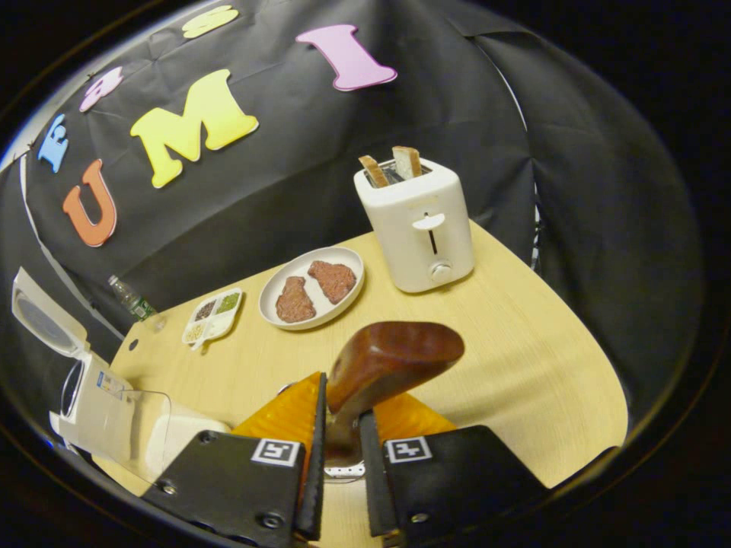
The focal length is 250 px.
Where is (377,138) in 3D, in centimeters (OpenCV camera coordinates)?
(4.1, -39.4, 54.3)

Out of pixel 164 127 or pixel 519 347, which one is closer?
pixel 519 347

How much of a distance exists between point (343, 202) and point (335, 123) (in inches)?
9.68

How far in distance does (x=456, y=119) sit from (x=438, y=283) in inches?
22.62

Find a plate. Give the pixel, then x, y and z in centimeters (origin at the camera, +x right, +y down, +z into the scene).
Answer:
[349,262], at (-2.9, -2.4, 46.2)

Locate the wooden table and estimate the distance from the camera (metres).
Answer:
(532, 358), 0.199 metres

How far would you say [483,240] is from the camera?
39.0cm

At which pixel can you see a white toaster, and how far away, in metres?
(418, 221), 0.272 metres

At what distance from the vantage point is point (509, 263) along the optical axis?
324 millimetres

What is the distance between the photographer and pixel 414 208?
0.263 meters

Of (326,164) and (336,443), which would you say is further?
(326,164)

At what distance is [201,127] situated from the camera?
42.7 cm

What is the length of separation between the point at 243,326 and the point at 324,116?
0.586 m

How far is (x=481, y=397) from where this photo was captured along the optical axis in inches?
7.51

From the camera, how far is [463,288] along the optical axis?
1.070 ft

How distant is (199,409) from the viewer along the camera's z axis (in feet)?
0.875

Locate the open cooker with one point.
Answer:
(90, 387)

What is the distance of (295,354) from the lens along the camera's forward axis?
0.329m

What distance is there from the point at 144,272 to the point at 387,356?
90.2 cm

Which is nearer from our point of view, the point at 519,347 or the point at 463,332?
the point at 519,347

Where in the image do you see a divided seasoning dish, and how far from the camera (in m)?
(215,317), 0.463 m

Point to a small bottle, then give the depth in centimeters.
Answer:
(132, 298), 44.4 centimeters

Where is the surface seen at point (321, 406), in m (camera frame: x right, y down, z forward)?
(-0.019, 0.071, 0.099)
